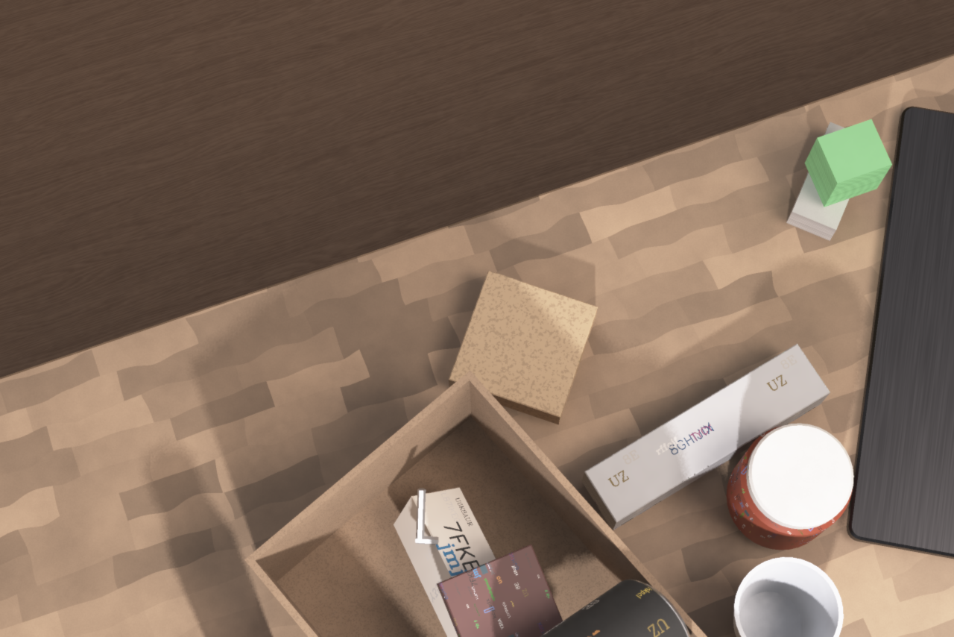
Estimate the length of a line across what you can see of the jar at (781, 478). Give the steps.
Physical size ≈ 7.6 cm
Opposite edges: (750, 447), (829, 526)
Size in pixels = √((829 − 750)² + (526 − 447)²) = 112 px
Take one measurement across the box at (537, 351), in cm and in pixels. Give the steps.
Physical size ≈ 8.8 cm
Opposite edges: (467, 328), (578, 366)
Size in pixels = √((578 − 467)² + (366 − 328)²) = 117 px
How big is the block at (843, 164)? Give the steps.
Physical size ≈ 6.2 cm
Opposite edges: (810, 176), (884, 150)
Size in pixels = √((884 − 810)² + (176 − 150)²) = 78 px
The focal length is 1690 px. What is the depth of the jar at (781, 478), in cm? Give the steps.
Distance from the camera = focal length × physical size ÷ size in pixels = 1690 × 7.6 ÷ 112 = 114.7 cm
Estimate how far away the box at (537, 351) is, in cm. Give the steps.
Distance from the camera = focal length × physical size ÷ size in pixels = 1690 × 8.8 ÷ 117 = 127.1 cm
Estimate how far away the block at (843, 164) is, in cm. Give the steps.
Distance from the camera = focal length × physical size ÷ size in pixels = 1690 × 6.2 ÷ 78 = 134.3 cm
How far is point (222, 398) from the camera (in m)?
1.290
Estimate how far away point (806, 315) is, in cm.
130.3
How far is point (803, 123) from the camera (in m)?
1.346
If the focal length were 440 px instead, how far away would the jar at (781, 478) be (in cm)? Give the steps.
Distance from the camera = focal length × physical size ÷ size in pixels = 440 × 7.6 ÷ 112 = 29.9 cm
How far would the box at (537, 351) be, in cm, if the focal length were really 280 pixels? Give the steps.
Distance from the camera = focal length × physical size ÷ size in pixels = 280 × 8.8 ÷ 117 = 21.1 cm
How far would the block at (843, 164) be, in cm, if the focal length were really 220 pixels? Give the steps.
Distance from the camera = focal length × physical size ÷ size in pixels = 220 × 6.2 ÷ 78 = 17.5 cm
